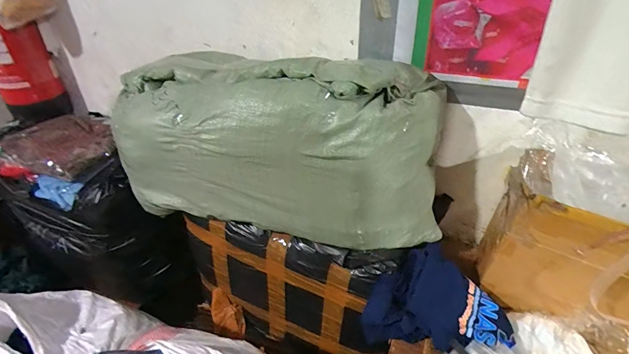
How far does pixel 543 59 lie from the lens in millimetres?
457

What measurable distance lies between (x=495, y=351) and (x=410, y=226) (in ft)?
0.786

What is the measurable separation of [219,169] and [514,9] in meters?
0.574

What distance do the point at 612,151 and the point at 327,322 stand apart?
650 mm

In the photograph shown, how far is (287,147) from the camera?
22.32 inches

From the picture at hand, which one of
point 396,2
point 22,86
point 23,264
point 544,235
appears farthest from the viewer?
point 23,264

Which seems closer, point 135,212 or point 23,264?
point 135,212

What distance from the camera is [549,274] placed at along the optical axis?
0.599m

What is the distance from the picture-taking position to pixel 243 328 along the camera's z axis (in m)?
0.920

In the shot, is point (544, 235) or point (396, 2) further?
point (396, 2)

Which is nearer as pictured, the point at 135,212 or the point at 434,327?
the point at 434,327

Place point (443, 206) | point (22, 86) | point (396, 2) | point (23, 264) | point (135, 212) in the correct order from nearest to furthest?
point (396, 2) < point (443, 206) < point (135, 212) < point (22, 86) < point (23, 264)

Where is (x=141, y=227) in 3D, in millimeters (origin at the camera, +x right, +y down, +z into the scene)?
(-467, 136, 934)

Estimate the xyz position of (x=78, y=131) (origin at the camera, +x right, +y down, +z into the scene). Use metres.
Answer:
(-0.683, -0.130, 1.003)

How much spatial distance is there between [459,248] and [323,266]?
34.4 cm

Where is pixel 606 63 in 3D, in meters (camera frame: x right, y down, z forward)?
(0.352, -0.136, 0.417)

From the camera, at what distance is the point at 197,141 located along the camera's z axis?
59.8 cm

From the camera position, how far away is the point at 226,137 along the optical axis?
57.5 centimetres

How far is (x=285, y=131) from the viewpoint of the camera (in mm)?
553

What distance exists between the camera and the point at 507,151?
70.7 cm

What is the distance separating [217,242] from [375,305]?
38.4 centimetres

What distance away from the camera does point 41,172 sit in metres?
0.854

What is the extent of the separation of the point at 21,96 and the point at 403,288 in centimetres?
118.9
